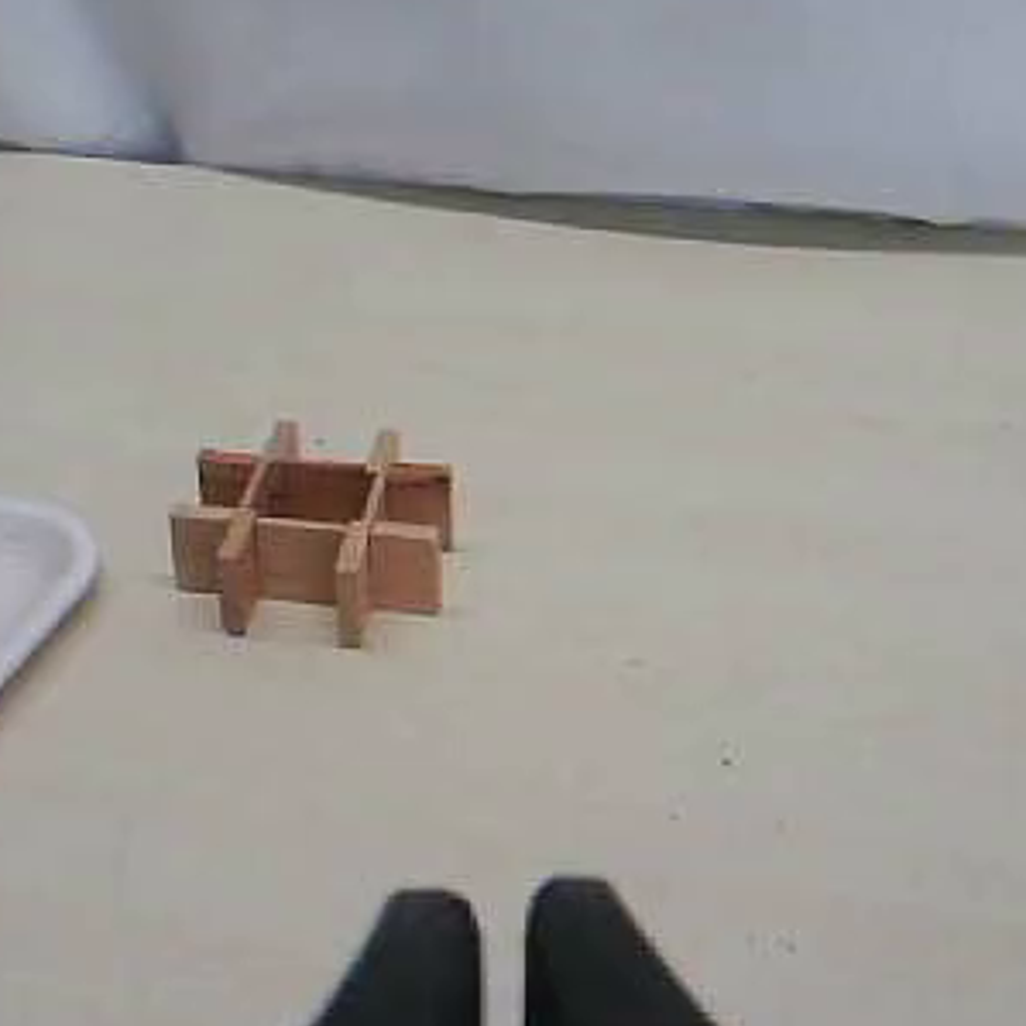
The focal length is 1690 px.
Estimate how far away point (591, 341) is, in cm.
59.8
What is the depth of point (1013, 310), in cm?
61.8
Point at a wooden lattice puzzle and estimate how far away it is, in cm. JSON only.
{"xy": [286, 526], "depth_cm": 45.9}
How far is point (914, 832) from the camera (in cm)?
39.2
